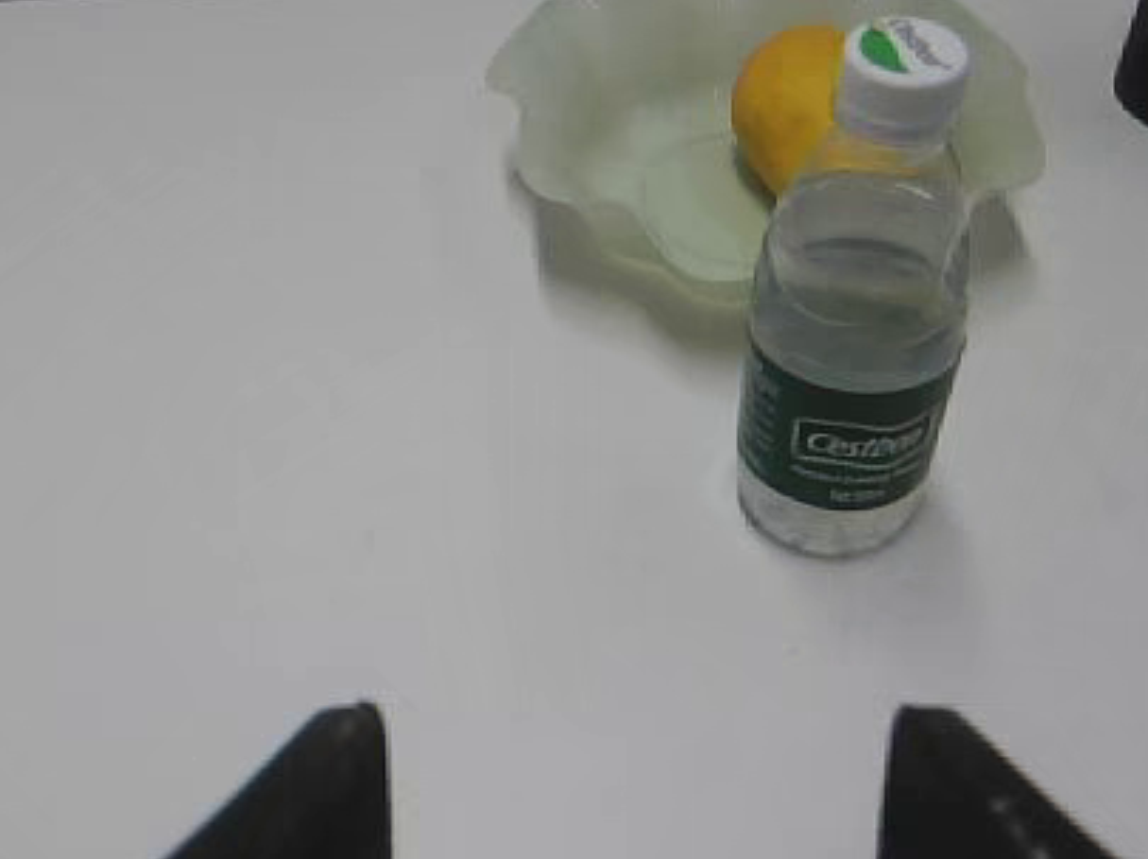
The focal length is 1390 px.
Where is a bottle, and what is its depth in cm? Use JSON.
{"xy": [857, 330], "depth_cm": 37.7}
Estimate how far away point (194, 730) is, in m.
0.40
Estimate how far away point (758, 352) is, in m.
0.40
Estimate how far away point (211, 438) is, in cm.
47.8
